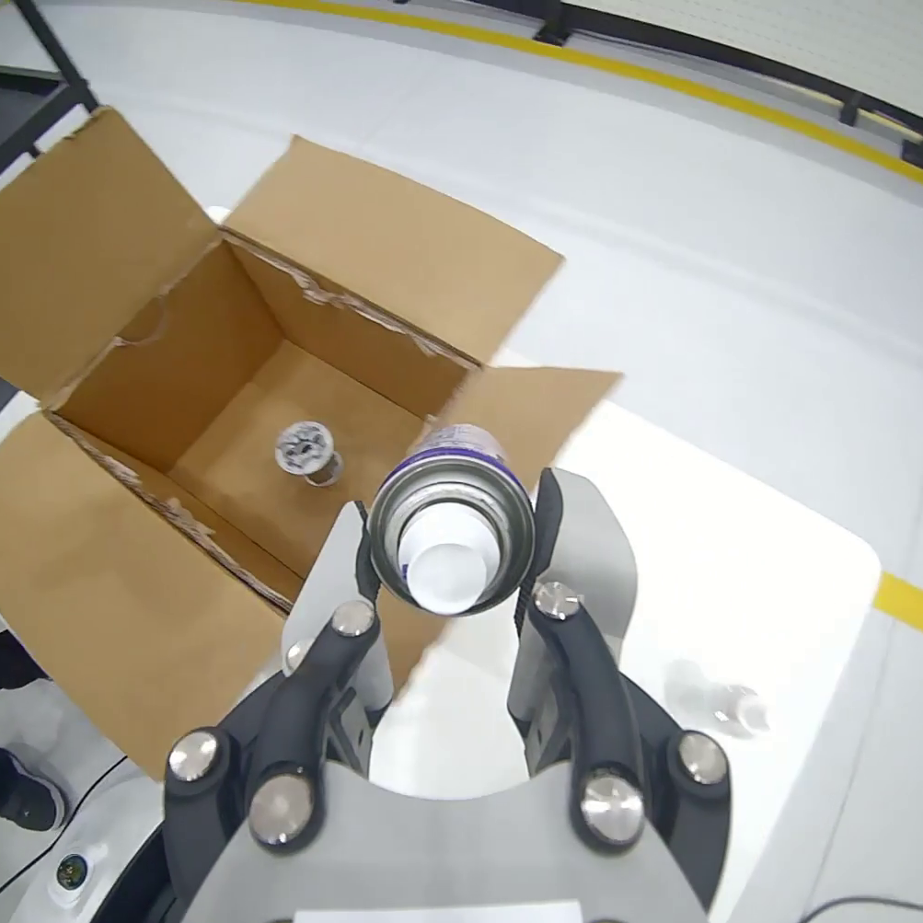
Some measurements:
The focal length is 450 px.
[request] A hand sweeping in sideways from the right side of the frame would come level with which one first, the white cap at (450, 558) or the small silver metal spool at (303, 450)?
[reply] the white cap
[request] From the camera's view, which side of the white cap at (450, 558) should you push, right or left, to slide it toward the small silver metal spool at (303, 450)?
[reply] right
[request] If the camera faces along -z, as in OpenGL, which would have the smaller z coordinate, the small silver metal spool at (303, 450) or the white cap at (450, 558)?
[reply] the small silver metal spool
